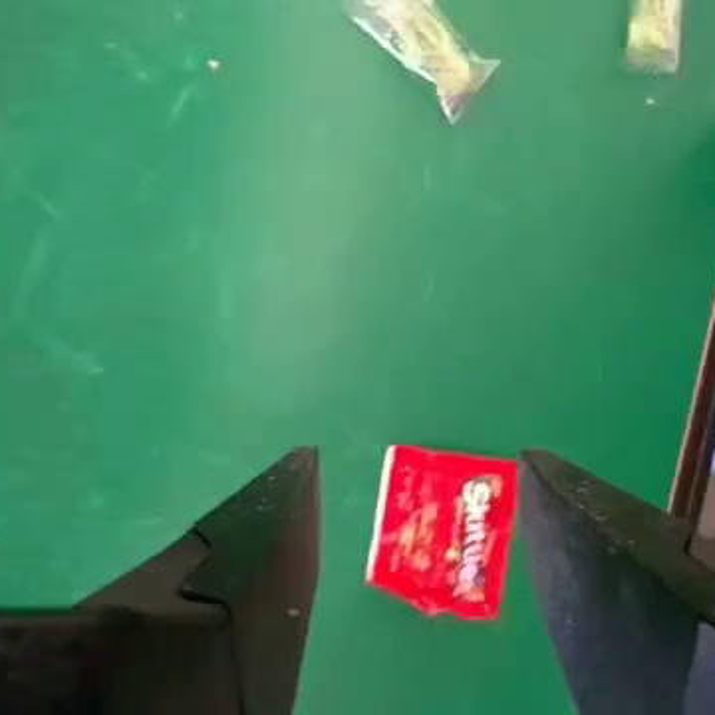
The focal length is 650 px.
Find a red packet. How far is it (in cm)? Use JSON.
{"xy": [447, 489], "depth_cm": 32.0}
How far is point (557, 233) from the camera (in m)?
0.34
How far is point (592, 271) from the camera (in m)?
0.35
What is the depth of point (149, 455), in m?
0.29
